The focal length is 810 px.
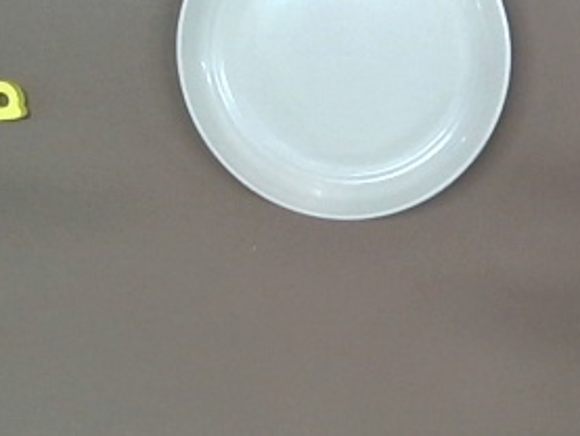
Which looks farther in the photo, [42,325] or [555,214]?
[42,325]

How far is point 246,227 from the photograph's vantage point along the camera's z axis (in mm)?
549

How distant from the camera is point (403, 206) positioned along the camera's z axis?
1.651 feet

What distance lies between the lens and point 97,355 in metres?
0.597

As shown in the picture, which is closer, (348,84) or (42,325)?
(348,84)

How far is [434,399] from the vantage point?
562mm

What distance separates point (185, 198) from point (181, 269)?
50mm

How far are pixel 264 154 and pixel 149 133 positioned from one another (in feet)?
0.257

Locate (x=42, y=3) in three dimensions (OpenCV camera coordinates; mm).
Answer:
(-152, -135, 528)

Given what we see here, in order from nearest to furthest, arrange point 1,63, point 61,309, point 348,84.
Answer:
1. point 348,84
2. point 1,63
3. point 61,309

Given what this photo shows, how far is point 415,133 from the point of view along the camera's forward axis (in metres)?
0.503

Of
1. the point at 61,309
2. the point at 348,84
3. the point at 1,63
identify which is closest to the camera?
the point at 348,84

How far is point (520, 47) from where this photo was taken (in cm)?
48.2

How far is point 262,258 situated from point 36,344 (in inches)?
6.91

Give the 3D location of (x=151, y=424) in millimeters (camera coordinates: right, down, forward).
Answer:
(-96, 146, 606)

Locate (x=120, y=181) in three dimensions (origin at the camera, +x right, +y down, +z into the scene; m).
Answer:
(-0.109, -0.025, 0.554)

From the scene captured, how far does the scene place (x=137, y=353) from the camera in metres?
0.591

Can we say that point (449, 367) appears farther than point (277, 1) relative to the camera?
Yes

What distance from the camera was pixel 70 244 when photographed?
574 millimetres

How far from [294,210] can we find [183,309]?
11.5cm

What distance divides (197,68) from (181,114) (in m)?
0.041

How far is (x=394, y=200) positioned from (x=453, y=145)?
5.0cm

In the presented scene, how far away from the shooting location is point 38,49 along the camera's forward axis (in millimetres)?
537
